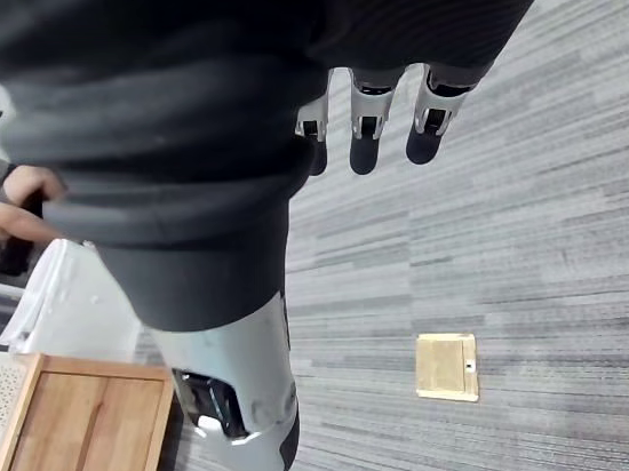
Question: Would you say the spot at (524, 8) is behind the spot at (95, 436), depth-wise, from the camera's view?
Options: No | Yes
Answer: No

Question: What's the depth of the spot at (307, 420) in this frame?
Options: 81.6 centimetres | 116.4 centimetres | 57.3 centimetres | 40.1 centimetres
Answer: 81.6 centimetres

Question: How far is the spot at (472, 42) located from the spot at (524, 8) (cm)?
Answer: 1.2 centimetres

